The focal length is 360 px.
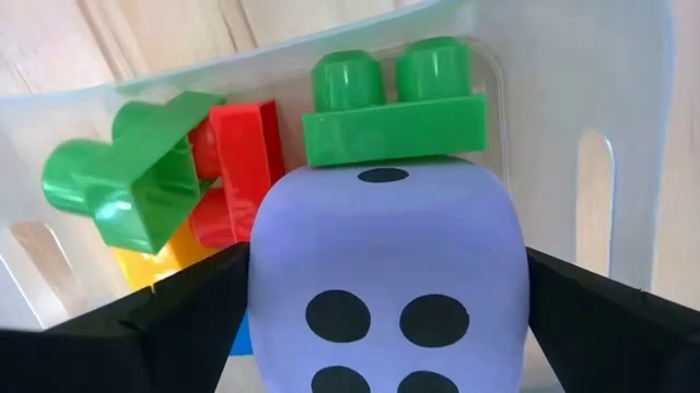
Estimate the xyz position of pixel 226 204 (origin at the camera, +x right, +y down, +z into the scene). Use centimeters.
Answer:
(-4.7, 0.3, 13.5)

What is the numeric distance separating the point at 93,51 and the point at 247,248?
13.3 centimetres

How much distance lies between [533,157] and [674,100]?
0.176 feet

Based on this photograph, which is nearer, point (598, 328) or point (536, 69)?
point (598, 328)

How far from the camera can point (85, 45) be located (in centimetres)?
16.0

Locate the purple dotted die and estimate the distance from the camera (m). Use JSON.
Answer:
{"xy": [388, 273], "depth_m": 0.087}

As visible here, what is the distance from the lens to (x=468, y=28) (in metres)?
0.138

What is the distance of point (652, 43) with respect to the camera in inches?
5.18

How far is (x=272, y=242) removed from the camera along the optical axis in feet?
0.302

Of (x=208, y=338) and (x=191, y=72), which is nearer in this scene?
(x=208, y=338)

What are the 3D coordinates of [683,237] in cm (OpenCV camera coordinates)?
(14.6, 1.7, 15.5)

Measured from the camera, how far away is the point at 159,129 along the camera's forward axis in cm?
12.8

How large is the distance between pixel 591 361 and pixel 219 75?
0.538ft

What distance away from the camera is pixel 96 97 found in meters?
0.168

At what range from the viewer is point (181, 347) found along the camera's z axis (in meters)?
0.069

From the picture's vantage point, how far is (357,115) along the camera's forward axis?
10.8 cm

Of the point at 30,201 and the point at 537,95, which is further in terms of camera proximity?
the point at 30,201

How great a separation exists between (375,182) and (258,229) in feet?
0.113
